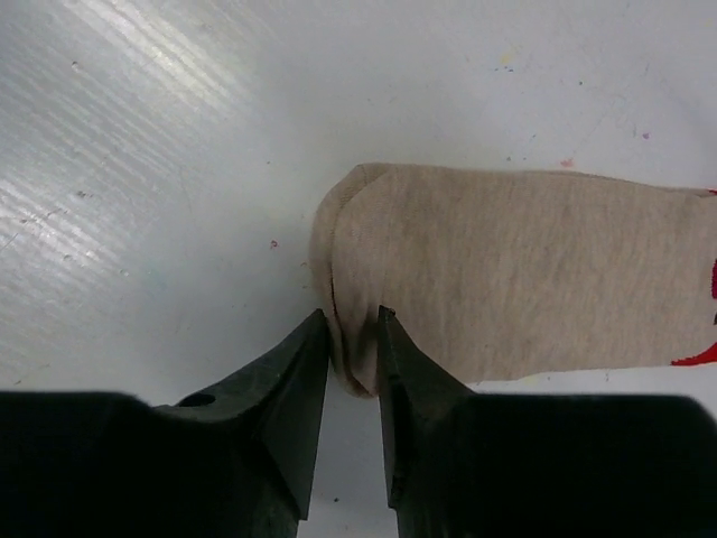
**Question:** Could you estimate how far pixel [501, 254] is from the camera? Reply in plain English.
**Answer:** The camera sees pixel [501, 254] at a depth of 0.164m.

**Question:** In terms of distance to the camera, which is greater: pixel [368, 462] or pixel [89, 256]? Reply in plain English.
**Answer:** Of pixel [368, 462] and pixel [89, 256], the one with the larger depth is pixel [368, 462].

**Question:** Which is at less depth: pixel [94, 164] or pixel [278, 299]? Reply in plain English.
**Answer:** In the comparison between pixel [94, 164] and pixel [278, 299], the closer to the camera is pixel [94, 164].

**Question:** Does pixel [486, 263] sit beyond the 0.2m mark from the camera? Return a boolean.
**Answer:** false

